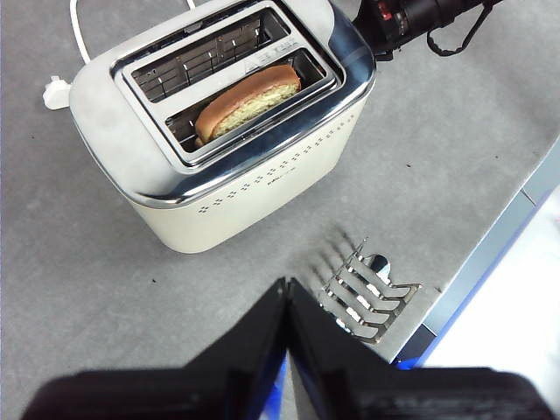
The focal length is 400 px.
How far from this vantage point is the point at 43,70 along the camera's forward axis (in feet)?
1.732

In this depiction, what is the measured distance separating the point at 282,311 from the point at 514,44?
68.2 cm

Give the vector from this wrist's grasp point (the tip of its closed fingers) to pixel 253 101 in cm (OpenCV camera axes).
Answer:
(-2.8, -11.8, 19.7)

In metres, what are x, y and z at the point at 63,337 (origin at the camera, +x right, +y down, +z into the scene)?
(-0.237, 0.135, 0.424)

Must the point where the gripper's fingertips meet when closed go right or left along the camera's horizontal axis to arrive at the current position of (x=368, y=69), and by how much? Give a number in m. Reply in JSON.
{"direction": "right", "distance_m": 0.071}

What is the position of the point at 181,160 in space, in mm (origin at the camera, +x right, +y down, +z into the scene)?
(-81, -38, 305)

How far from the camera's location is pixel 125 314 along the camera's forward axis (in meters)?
0.437

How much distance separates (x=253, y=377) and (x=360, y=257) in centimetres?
42.0

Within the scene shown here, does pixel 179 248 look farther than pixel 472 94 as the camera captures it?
No

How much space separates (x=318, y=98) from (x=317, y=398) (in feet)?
0.952

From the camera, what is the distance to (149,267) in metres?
0.456

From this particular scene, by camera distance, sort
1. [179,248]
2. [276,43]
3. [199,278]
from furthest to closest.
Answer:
[199,278] → [179,248] → [276,43]

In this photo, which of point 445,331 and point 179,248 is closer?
point 179,248

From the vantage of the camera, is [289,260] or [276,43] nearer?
[276,43]

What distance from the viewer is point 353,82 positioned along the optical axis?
34.2cm

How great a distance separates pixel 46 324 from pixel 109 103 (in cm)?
26.2

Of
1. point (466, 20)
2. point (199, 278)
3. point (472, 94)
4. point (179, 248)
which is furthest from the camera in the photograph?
point (466, 20)

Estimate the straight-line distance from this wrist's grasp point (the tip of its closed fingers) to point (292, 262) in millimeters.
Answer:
351

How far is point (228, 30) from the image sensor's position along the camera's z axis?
361mm

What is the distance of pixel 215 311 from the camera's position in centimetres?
44.6

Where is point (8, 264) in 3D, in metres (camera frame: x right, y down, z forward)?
(-0.309, 0.060, 0.443)

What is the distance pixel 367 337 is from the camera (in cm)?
45.0

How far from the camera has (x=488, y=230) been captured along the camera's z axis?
0.510m

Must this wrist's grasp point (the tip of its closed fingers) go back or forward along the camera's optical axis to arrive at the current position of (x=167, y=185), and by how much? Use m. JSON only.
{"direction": "forward", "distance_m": 0.174}

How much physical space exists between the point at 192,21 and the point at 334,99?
14.3cm

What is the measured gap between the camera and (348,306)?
1.515 ft

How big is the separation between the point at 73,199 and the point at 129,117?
217 mm
